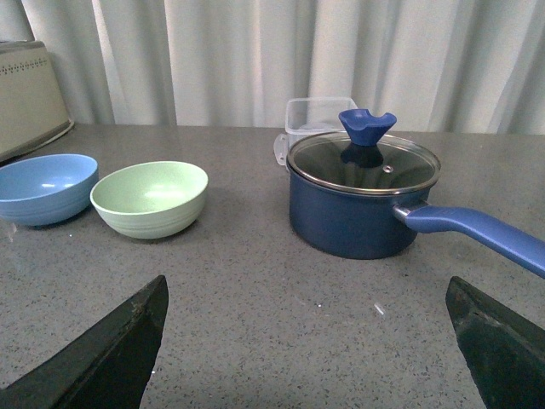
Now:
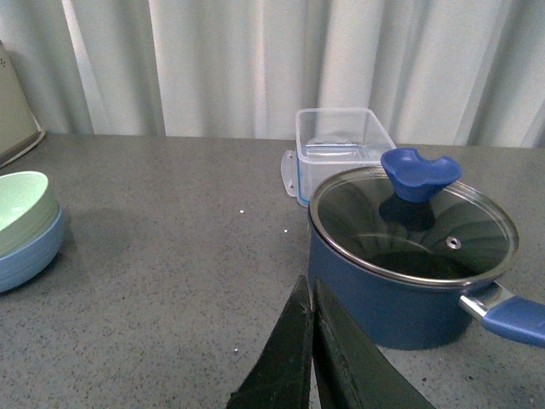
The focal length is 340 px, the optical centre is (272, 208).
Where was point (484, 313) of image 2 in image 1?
[407, 214]
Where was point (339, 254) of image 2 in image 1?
[305, 179]
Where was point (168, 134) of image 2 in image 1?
[178, 123]
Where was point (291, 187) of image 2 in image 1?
[281, 158]
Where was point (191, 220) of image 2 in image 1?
hidden
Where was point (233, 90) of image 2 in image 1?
[235, 85]
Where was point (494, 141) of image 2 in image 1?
[464, 128]
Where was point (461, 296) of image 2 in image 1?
[394, 206]
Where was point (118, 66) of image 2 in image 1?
[138, 64]
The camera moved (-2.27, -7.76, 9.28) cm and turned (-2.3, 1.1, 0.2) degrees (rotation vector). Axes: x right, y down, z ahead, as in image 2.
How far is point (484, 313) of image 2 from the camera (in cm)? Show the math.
Same point in image 1: (407, 214)
Lens distortion: small
Corrected for the turn = (407, 214) rotated by (2.3, -1.1, -0.2) degrees = (400, 200)
Shift in y = 200 − 313 = -113 px
Pixels from centre = 200 − 208 = -8 px
Depth = (focal length × move down − pixels from centre × move ahead) / shift = (340 × (-7.76) − (-8) × 9.28) / (-113) = (-2638.4 − (-74.24)) / (-113) = -2564.16 / (-113) = 22.7 cm
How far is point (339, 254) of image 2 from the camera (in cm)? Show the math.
Same point in image 1: (305, 179)
Lens distortion: small
Corrected for the turn = (305, 179) rotated by (2.3, -1.1, -0.2) degrees = (298, 165)
Shift in y = 165 − 254 = -89 px
Pixels from centre = 165 − 208 = -43 px
Depth = (focal length × move down − pixels from centre × move ahead) / shift = (340 × (-7.76) − (-43) × 9.28) / (-89) = (-2638.4 − (-399.04)) / (-89) = -2239.36 / (-89) = 25.2 cm
